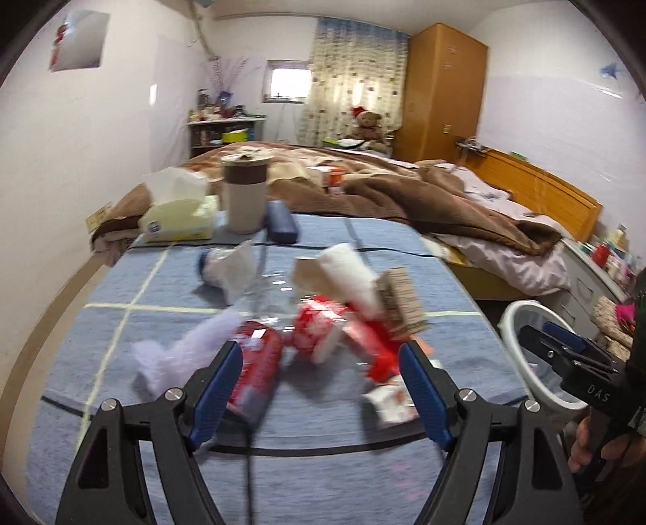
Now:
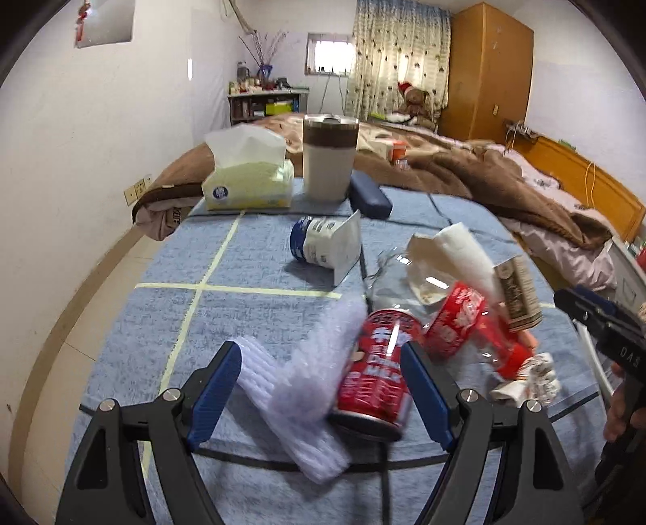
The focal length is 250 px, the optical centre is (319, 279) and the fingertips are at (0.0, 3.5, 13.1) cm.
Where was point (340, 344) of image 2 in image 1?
[205, 348]
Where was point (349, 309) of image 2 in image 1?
[221, 322]
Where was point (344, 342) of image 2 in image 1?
[211, 347]
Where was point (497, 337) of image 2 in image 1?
[371, 345]
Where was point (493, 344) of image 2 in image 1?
[368, 351]
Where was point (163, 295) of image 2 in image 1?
[103, 312]
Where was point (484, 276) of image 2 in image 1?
[362, 289]
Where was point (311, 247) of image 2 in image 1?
[208, 273]
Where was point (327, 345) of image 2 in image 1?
[191, 349]
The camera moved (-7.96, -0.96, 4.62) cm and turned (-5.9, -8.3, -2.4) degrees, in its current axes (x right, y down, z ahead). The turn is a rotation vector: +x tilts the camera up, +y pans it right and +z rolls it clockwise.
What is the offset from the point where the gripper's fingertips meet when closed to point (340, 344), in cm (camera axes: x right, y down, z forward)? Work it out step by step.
In image 1: (205, 348)
Lens distortion: too large to triangulate
Depth ~ 14.7 cm
Right of the camera = (x - centre x) * depth / focal length = (340 - 319) * 14.7 / 250 = 1.2 cm
Down from the camera = (y - centre y) * depth / focal length = (344 - 279) * 14.7 / 250 = 3.8 cm
From the fingertips = (right, down, depth) - fingertips = (1.2, 3.8, 14.7) - (0.0, 3.5, 13.1) = (1.2, 0.3, 1.6) cm
Between the fingers? maybe
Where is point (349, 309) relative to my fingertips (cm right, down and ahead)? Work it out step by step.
In image 1: (221, 322)
Lens distortion: too large to triangulate
Depth ~ 17.1 cm
Right of the camera = (x - centre x) * depth / focal length = (349 - 319) * 17.1 / 250 = 2.1 cm
Down from the camera = (y - centre y) * depth / focal length = (309 - 279) * 17.1 / 250 = 2.1 cm
From the fingertips = (right, down, depth) - fingertips = (2.1, 2.1, 17.1) - (0.0, 3.5, 13.1) = (2.1, -1.4, 4.0) cm
Between the fingers? no
